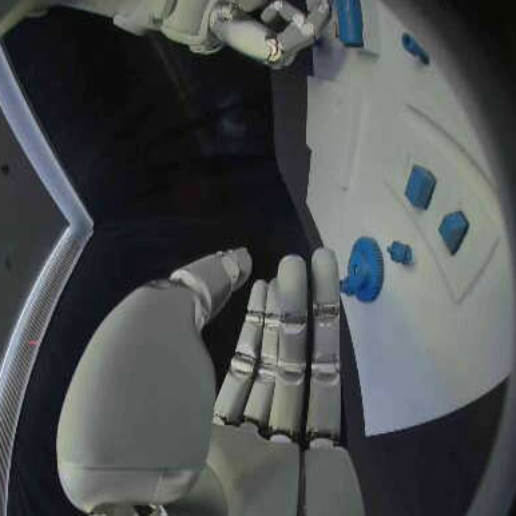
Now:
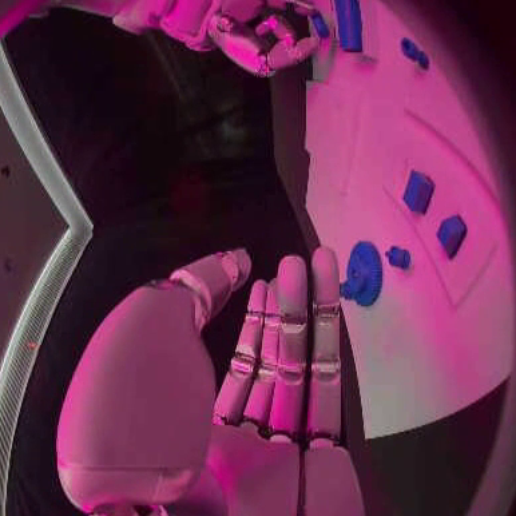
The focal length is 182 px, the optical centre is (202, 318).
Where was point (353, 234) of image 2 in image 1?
[354, 230]
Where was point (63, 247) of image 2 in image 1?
[63, 246]
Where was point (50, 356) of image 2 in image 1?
[50, 354]
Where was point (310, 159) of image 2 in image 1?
[311, 155]
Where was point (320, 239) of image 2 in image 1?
[320, 235]
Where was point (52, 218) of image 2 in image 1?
[52, 216]
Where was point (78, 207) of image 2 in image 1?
[78, 205]
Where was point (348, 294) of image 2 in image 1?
[349, 291]
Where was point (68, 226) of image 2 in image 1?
[69, 224]
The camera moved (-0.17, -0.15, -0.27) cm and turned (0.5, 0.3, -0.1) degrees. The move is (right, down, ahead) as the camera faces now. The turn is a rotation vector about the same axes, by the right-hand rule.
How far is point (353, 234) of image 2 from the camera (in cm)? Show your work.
Same point in image 1: (354, 230)
Lens distortion: too large to triangulate
Estimated depth ~ 17.8 cm
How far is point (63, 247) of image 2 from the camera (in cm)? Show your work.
Same point in image 1: (63, 246)
Lens distortion: too large to triangulate
Estimated depth ~ 120.0 cm
